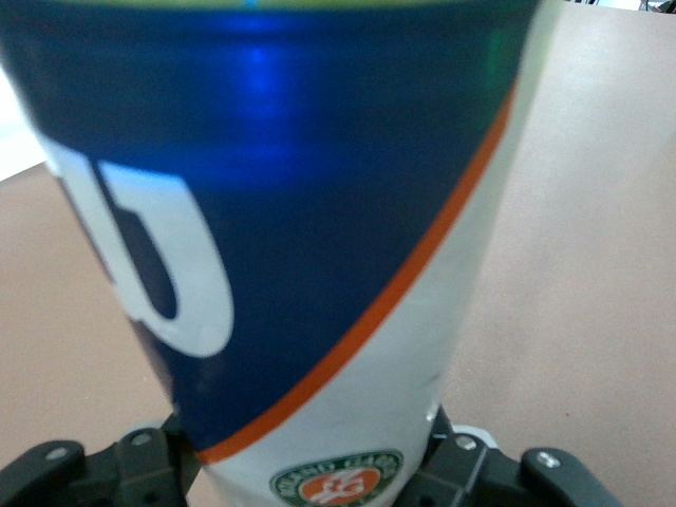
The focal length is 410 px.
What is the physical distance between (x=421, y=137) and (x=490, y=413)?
0.648 ft

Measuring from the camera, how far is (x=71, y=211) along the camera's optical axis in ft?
1.13

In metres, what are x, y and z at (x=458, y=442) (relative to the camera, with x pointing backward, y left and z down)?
(-0.113, -0.033, 0.051)

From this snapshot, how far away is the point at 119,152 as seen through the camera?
5.7 centimetres

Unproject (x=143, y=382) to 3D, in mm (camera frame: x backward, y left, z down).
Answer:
(-229, 112, 70)

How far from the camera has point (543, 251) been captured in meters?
0.31

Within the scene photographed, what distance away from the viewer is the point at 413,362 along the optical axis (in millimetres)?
83

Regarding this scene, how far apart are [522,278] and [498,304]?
35mm

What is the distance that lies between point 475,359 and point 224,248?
21.4cm

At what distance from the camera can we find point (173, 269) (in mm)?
64

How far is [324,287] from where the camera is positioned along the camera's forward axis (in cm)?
6.9

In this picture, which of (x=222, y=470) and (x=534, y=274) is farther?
(x=534, y=274)

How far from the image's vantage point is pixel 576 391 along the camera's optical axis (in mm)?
229

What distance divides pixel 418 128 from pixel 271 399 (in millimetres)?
55

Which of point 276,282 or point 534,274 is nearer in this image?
point 276,282

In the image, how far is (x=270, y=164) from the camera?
0.197 feet

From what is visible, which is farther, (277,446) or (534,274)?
(534,274)
